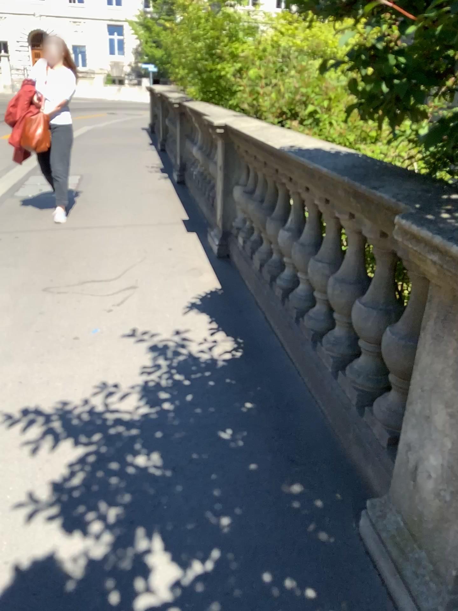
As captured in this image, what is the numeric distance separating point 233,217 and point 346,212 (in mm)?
2075

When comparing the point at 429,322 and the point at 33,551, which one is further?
the point at 33,551

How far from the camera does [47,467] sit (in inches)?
74.8

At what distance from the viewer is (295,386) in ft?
7.97

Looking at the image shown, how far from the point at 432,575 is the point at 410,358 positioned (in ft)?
2.04

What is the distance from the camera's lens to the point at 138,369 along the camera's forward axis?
2.54 meters

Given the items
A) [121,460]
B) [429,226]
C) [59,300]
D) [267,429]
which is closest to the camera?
[429,226]

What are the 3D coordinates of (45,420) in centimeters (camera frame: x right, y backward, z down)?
(-80, -216, 50)

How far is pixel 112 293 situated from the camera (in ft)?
11.1

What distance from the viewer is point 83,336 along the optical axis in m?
2.85

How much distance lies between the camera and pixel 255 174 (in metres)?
3.33

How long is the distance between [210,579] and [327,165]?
5.00 feet

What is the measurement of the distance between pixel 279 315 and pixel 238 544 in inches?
56.5

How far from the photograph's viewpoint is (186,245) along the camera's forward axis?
435 cm

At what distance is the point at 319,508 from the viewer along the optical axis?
1741mm

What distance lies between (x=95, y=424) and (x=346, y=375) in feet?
3.55

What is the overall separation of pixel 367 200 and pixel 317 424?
1.03 m

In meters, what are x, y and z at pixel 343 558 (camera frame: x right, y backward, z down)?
(0.35, -1.56, 0.79)

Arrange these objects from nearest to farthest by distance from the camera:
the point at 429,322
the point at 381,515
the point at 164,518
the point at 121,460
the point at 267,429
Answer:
1. the point at 429,322
2. the point at 381,515
3. the point at 164,518
4. the point at 121,460
5. the point at 267,429

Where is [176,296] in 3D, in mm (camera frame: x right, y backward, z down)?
(-363, -3389, -53)

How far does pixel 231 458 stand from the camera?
1968 mm

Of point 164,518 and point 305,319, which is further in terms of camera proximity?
point 305,319

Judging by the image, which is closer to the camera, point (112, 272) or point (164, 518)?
point (164, 518)
